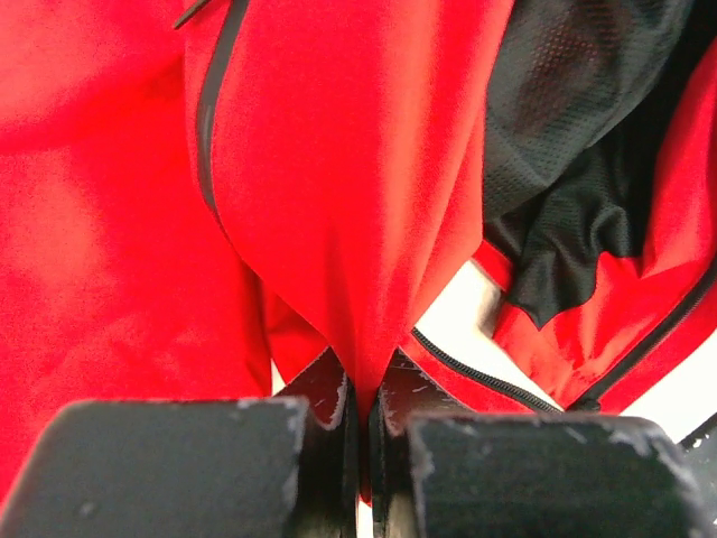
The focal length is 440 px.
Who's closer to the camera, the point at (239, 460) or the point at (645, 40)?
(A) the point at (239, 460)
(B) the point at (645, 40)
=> A
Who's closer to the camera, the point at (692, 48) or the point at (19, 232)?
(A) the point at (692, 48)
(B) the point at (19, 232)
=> B
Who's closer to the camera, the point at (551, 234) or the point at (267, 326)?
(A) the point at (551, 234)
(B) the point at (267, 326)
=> B
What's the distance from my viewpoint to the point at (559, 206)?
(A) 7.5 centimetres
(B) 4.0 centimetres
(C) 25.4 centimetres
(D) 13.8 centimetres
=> C
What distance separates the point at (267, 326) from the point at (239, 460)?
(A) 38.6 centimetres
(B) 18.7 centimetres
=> B
